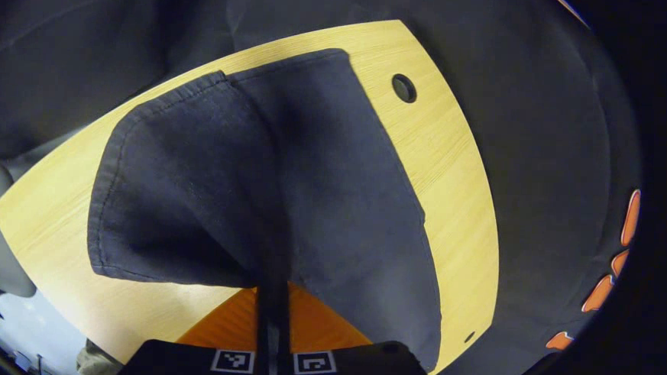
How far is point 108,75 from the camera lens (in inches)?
15.35

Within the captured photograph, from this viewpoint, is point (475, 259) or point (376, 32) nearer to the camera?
point (376, 32)

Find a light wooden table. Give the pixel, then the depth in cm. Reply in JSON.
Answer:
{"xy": [443, 153], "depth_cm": 43.9}

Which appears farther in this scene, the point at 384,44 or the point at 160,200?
the point at 384,44

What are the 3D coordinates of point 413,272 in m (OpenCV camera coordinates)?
(0.147, 0.164, 0.389)

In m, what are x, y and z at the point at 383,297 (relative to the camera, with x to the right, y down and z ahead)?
(0.090, 0.198, 0.355)

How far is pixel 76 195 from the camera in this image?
163 mm

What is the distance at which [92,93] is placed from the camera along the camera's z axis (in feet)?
1.289

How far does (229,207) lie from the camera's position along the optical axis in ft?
0.775

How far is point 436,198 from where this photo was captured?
1.389ft

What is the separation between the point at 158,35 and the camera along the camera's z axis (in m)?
0.404

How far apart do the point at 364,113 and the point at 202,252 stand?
29.7cm

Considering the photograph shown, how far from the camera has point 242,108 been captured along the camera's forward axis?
0.836 ft

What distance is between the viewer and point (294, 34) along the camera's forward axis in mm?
546

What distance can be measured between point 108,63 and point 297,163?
0.618 m

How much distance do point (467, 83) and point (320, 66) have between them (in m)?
0.337

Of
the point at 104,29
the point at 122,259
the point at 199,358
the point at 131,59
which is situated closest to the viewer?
the point at 199,358

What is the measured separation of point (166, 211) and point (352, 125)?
10.46 inches
